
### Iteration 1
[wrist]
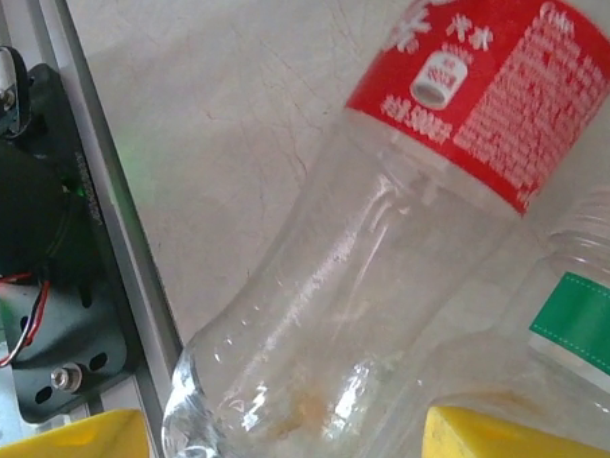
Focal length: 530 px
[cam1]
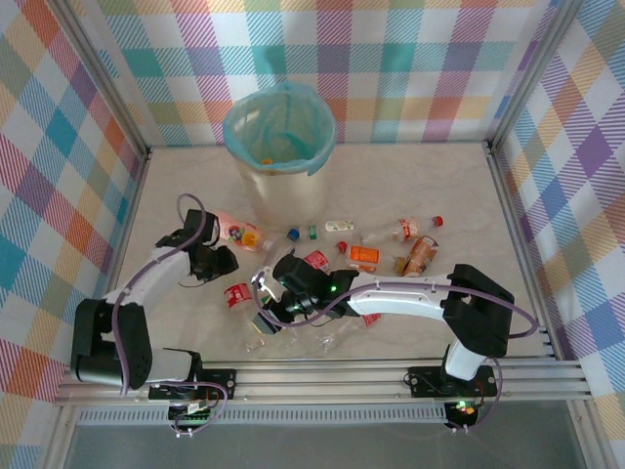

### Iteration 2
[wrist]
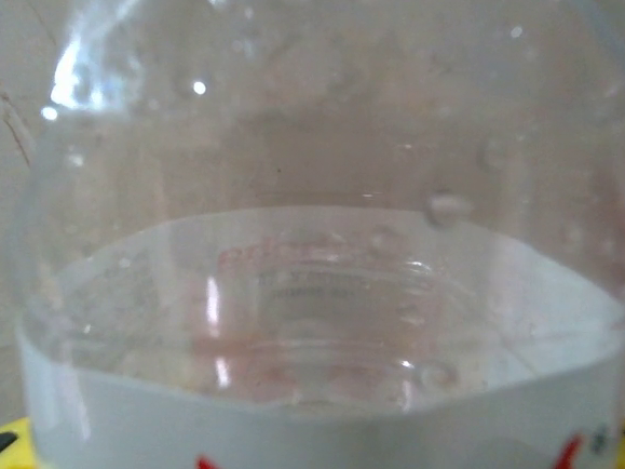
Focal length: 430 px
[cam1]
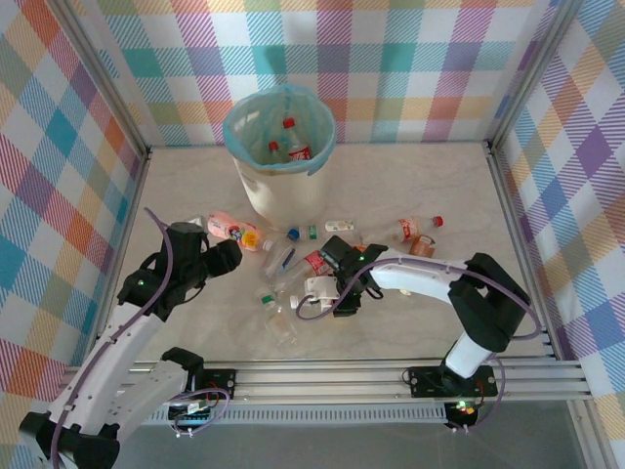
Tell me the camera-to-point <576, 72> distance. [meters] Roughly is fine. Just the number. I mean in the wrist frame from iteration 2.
0.10
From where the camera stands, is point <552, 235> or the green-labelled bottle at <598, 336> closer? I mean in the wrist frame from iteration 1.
green-labelled bottle at <598, 336>
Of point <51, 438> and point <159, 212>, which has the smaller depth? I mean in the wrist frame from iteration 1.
point <51, 438>
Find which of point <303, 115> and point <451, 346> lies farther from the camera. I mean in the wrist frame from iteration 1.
point <303, 115>
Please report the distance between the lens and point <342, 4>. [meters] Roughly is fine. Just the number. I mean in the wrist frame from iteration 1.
0.25
